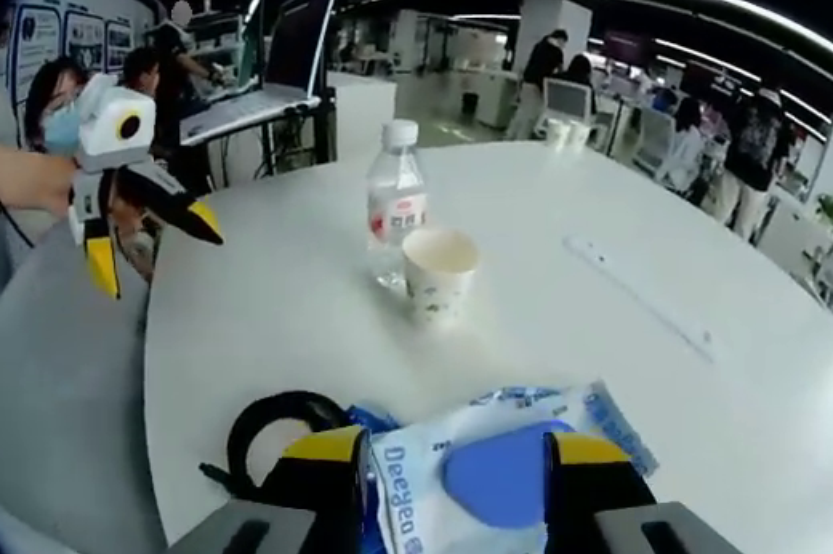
What gripper opening do I need for the cup located at (441,255)?

6.1 cm

i need the depth for the cup located at (441,255)

29.6 cm

Can u tell how long the cup located at (441,255) is

9.2 cm

